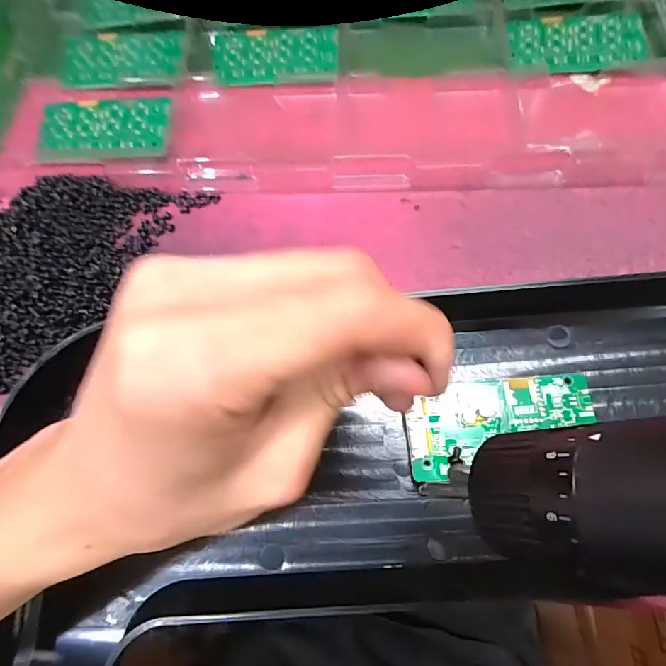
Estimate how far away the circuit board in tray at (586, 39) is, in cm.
31.9
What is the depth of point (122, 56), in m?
0.328
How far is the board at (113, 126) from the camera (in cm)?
30.5
